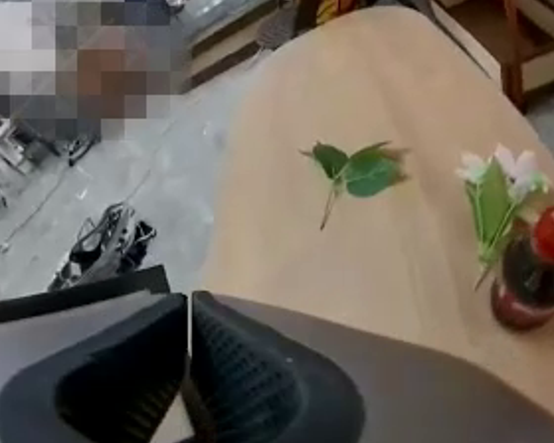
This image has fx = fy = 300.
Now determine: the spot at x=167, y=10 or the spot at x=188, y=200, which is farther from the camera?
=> The spot at x=167, y=10
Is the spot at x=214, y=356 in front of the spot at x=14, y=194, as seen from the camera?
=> Yes
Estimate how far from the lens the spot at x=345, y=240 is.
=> 41.4 centimetres
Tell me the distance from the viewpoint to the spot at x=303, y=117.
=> 57.5 centimetres
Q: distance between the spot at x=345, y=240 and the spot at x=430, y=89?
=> 28.6 centimetres
